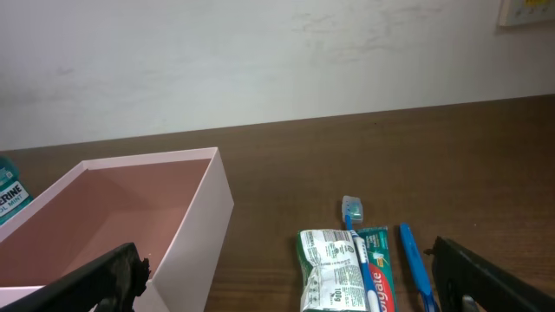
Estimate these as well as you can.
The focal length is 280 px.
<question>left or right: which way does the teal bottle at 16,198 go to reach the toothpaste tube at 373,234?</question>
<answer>right</answer>
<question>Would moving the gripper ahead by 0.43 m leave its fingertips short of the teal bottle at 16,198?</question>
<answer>no</answer>
